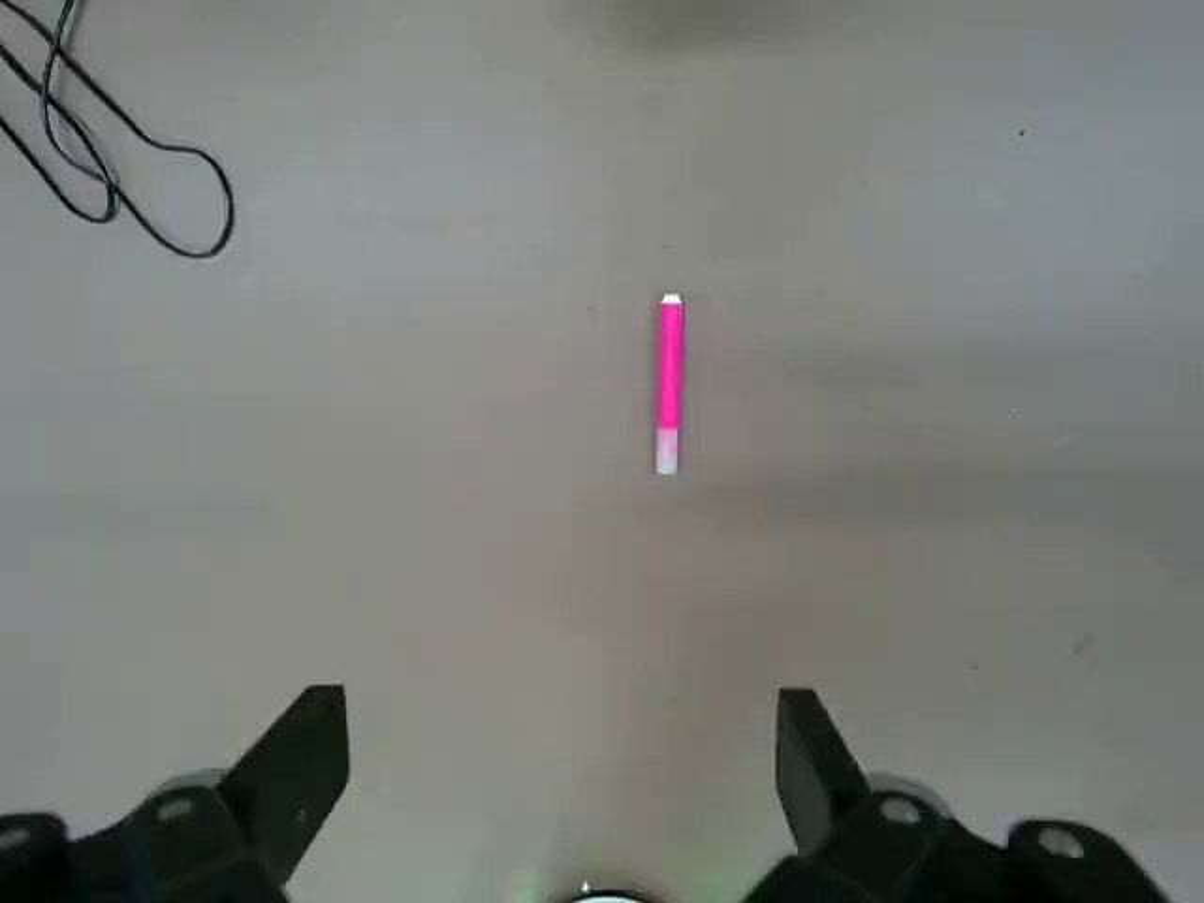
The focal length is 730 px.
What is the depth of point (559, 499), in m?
0.58
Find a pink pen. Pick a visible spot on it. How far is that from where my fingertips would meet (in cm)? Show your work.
Where the fingertips would meet: pixel (566, 698), depth ≈ 15.6 cm
Pink pen: pixel (668, 380), depth ≈ 54.3 cm
Ahead = object depth − fingertip depth = 54.3 − 15.6 = 38.7 cm
Right of the fingertips ≈ 5.5 cm
Down from the fingertips ≈ -11.1 cm
Straight-line distance = √(ahead² + right² + down²) = √(38.7² + 5.5² + (-11.1)²) = 40.6 cm
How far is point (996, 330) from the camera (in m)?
0.53
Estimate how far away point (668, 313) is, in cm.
53.0
